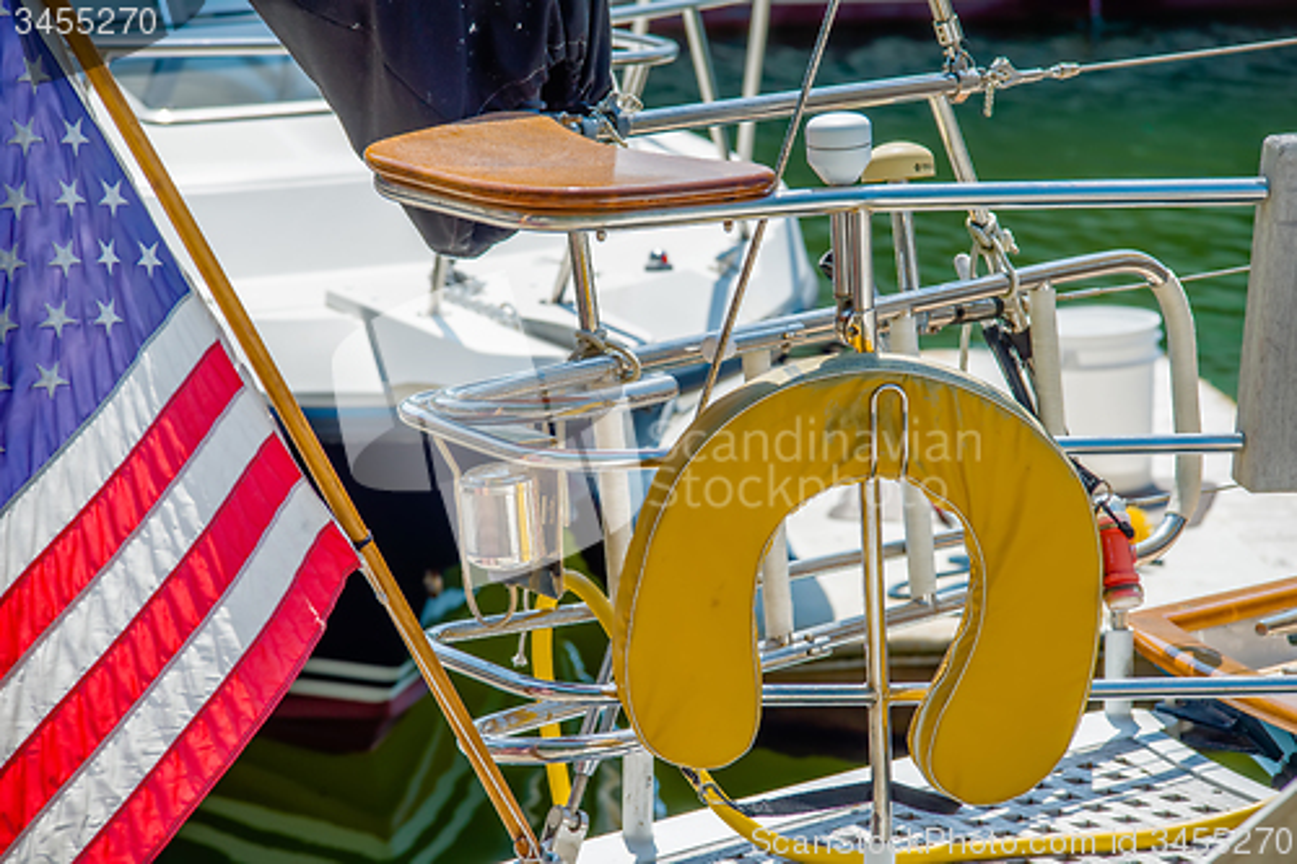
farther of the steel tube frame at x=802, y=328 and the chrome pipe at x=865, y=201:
steel tube frame
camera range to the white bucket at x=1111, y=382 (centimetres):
435.6
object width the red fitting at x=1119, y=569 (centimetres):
4.4
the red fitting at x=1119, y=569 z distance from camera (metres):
2.706
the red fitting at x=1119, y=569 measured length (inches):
5.2
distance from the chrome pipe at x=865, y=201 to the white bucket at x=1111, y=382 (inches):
89.0
